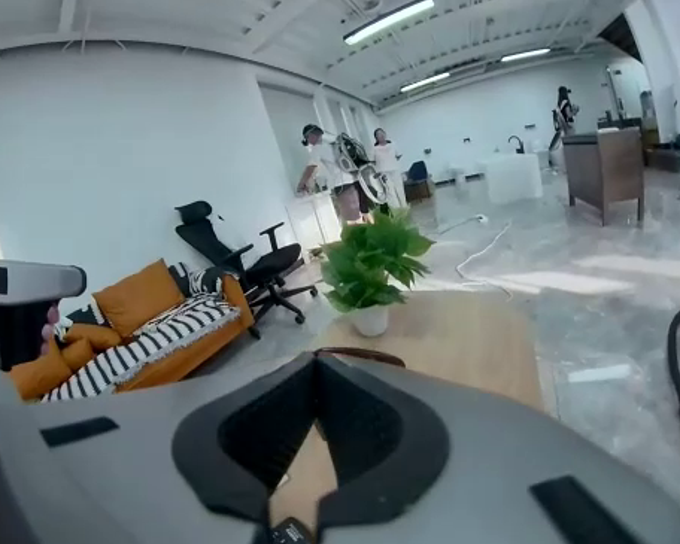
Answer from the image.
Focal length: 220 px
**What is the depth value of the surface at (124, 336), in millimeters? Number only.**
996

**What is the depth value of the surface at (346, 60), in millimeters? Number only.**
2846

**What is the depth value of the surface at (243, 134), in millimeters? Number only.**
2013

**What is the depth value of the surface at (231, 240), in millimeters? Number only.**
1674

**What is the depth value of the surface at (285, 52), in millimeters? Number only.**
2229

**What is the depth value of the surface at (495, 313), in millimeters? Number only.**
495

